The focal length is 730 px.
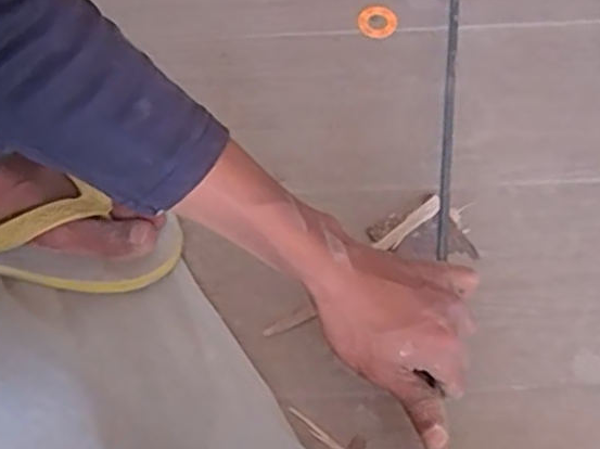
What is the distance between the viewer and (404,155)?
548 millimetres

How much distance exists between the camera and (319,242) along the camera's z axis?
1.282ft

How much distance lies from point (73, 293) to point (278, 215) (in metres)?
0.190

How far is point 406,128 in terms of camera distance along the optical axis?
558 millimetres

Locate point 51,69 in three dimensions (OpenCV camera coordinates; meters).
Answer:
(-0.111, -0.069, 0.322)

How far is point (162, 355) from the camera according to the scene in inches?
18.30

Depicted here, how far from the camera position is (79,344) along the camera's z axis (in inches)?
18.47

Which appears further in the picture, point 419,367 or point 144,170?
point 419,367

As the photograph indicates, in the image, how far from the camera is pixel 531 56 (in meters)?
0.583

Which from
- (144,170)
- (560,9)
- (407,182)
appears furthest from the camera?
(560,9)

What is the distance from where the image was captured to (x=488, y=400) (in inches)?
18.69

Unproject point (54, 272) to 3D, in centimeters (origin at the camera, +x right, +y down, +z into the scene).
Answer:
(-16.4, 3.2, 48.6)

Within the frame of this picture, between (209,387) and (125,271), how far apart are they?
97 mm

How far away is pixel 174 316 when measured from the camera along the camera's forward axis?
487 millimetres

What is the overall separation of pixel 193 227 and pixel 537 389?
0.825 feet

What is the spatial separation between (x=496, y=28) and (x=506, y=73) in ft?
0.134

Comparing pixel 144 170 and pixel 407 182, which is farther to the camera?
pixel 407 182

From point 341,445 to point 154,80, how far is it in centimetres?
25.1

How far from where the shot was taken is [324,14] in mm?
614

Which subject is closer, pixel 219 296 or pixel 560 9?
pixel 219 296

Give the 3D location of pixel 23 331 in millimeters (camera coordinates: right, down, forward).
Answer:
(-179, 69, 473)

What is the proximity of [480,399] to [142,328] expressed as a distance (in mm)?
223

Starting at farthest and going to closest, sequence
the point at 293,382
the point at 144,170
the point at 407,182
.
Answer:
1. the point at 407,182
2. the point at 293,382
3. the point at 144,170
